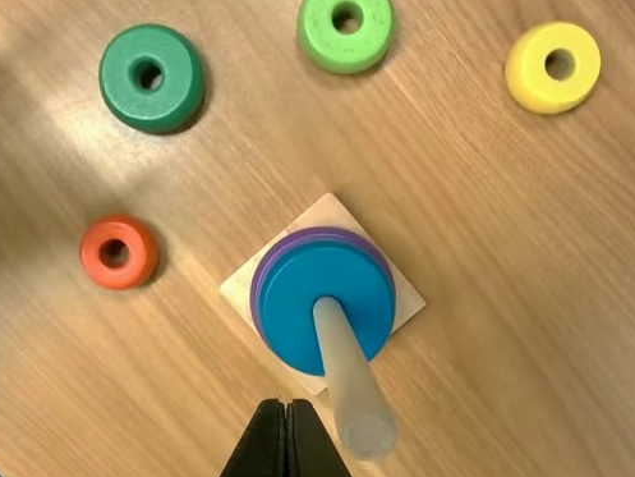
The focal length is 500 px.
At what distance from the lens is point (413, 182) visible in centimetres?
29.6

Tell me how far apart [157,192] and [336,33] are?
13.5cm

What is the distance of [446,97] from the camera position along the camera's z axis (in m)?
0.294

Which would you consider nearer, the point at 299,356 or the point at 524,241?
the point at 299,356

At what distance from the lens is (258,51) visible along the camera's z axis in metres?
0.286

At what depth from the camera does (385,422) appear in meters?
0.118

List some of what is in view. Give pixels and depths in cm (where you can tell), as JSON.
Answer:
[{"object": "peg", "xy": [346, 367], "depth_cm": 15.0}, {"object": "purple ring", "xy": [318, 233]}, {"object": "dark blue ring", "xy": [300, 316]}]

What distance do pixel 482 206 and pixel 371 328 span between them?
0.112 metres

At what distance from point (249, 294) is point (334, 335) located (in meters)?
0.094

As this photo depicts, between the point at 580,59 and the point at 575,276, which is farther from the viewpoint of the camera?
the point at 575,276

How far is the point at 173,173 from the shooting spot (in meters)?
0.289

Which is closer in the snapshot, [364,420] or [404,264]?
[364,420]

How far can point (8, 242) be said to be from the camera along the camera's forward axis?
286 mm

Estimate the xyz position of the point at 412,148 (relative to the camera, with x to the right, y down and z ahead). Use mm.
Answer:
(55, -52, 295)

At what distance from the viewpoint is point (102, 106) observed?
284 mm

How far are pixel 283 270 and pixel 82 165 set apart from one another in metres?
0.146

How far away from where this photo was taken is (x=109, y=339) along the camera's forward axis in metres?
0.293

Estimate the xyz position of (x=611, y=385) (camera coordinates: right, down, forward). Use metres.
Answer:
(0.179, 0.090, 0.312)
